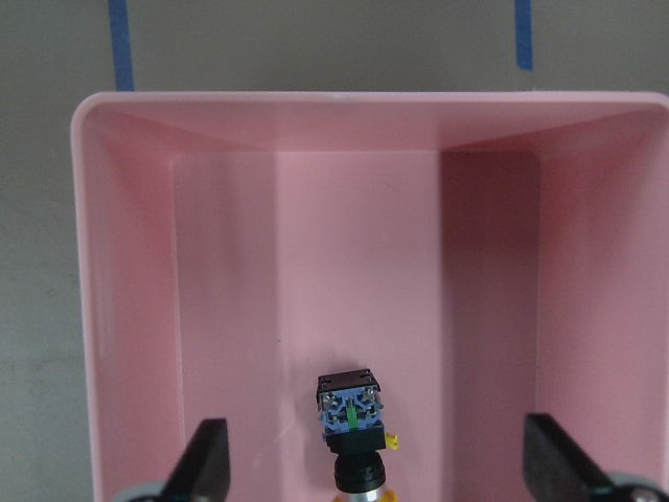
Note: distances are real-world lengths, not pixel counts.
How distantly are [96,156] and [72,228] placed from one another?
0.107 meters

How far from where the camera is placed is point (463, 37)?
0.282m

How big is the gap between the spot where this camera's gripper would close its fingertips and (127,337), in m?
0.119

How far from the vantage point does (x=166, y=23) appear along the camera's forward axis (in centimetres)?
27.1

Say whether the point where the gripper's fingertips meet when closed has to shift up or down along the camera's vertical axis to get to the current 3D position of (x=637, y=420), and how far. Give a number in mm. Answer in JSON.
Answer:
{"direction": "down", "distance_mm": 20}

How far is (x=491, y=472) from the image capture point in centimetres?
30.1

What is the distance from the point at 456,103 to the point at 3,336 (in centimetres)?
27.7

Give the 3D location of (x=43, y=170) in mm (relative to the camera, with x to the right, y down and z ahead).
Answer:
(-165, -46, 273)

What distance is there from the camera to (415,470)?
298mm

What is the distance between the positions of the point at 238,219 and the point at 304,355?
0.089 meters

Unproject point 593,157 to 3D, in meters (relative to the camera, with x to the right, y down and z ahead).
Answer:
(0.131, -0.049, 0.246)

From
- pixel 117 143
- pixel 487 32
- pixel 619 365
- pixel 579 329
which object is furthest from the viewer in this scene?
pixel 487 32

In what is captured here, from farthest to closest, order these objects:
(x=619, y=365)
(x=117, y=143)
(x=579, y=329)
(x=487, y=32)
(x=487, y=32)
(x=579, y=329)
(x=619, y=365)
(x=117, y=143)

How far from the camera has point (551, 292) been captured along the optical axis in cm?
28.6

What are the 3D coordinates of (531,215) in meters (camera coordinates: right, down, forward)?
(0.117, -0.022, 0.291)

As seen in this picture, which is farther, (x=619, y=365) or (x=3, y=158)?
(x=3, y=158)

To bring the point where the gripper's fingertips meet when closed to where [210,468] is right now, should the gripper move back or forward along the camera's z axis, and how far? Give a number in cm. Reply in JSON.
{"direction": "back", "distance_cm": 3.5}

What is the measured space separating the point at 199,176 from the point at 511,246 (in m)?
0.188

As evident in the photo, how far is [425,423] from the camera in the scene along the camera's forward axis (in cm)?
29.6

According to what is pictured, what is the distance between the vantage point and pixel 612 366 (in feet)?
0.781

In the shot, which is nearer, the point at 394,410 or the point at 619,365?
the point at 619,365

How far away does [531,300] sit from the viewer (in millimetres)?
295

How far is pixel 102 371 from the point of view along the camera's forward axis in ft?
0.626

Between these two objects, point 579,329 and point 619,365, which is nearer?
point 619,365

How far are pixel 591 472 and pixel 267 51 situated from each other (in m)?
0.253

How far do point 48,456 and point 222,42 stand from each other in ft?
0.861

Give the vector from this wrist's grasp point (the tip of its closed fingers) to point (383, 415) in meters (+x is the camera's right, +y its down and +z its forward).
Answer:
(0.016, 0.041, 0.134)
